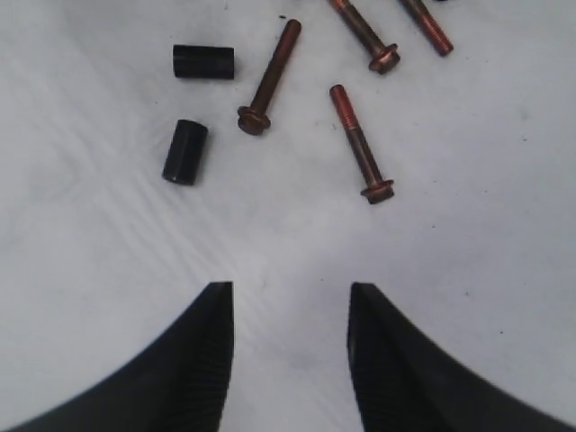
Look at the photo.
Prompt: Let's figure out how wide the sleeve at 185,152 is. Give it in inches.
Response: 0.7 in.

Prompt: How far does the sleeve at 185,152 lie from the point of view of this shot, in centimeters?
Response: 23.8 cm.

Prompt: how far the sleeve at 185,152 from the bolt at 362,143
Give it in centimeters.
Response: 10.1 cm.

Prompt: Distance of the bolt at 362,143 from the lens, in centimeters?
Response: 26.1 cm.

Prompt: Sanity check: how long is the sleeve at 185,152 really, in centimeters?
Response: 3.5 cm.

